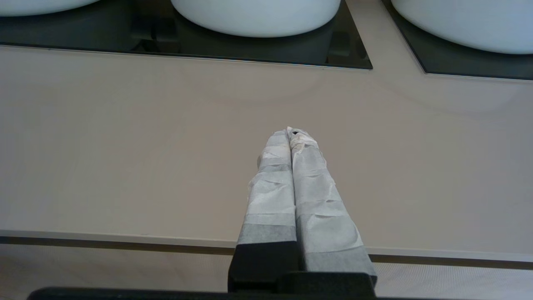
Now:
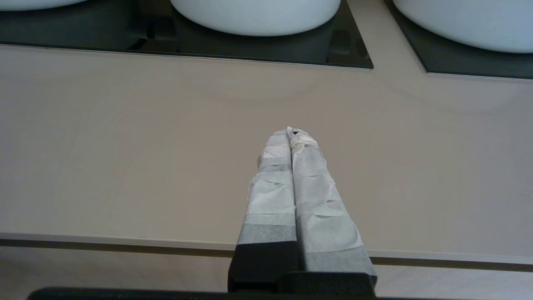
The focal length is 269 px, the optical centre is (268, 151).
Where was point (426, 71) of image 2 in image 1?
[425, 71]
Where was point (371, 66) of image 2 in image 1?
[370, 67]
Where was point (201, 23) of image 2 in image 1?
[202, 25]
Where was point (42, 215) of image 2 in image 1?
[44, 213]
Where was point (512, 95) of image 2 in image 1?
[510, 95]
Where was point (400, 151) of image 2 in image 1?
[399, 150]
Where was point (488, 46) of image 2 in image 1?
[487, 47]
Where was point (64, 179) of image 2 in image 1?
[66, 177]
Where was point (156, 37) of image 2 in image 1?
[158, 39]
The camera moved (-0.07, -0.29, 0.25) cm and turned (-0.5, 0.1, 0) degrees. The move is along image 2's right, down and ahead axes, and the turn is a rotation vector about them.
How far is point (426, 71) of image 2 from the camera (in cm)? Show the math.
Match in image 1: (425, 71)
Lens distortion: small
Without the rotation = (425, 71) rotated by (0.5, -0.1, 0) degrees = (425, 69)
Disparity in y = 69 − 71 = -2 px, too small to triangulate
Estimated depth ≈ 39.2 cm
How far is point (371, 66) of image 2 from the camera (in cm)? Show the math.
Match in image 1: (370, 67)
Lens distortion: small
Without the rotation = (370, 67) rotated by (0.5, -0.1, 0) degrees = (370, 64)
Disparity in y = 64 − 66 = -2 px, too small to triangulate
Estimated depth ≈ 39.0 cm
